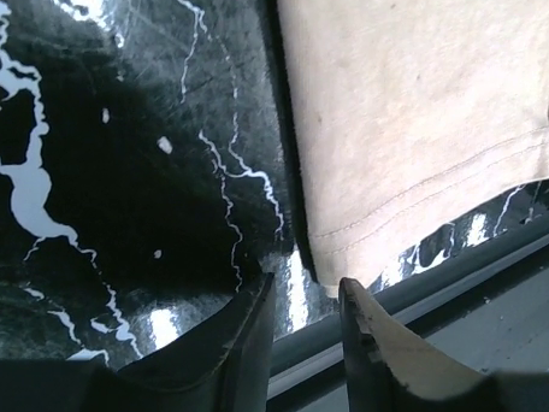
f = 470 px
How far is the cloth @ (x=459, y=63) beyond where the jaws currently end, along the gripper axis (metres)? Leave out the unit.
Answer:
0.057
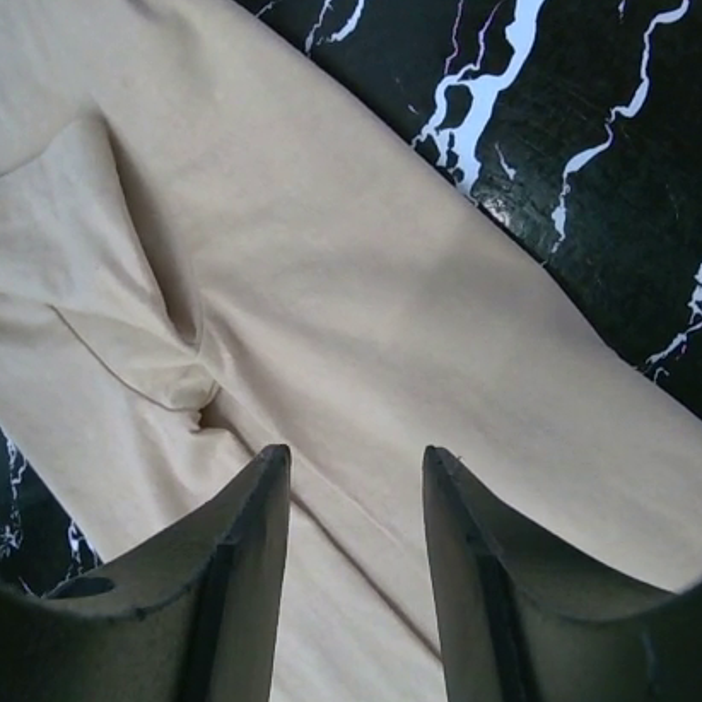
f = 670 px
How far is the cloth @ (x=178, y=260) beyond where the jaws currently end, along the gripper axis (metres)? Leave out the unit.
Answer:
0.107
